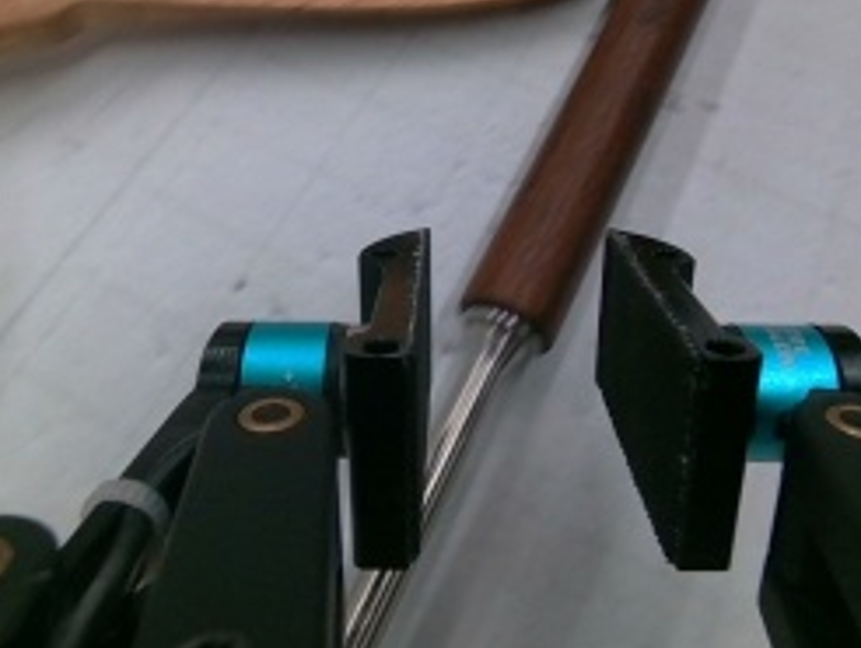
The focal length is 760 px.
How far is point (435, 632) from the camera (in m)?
0.112
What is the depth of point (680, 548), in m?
0.078
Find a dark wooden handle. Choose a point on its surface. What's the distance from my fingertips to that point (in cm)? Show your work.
Where the fingertips would meet: at (515, 304), depth ≈ 11.2 cm
Dark wooden handle: at (530, 271), depth ≈ 11.6 cm
Ahead = object depth - fingertip depth = 11.6 - 11.2 = 0.4 cm
Right of the fingertips ≈ 0.3 cm
Down from the fingertips ≈ -0.5 cm
Distance = √(ahead² + right² + down²) = √(0.4² + 0.3² + (-0.5)²) = 0.7 cm
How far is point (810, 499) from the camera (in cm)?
6.6
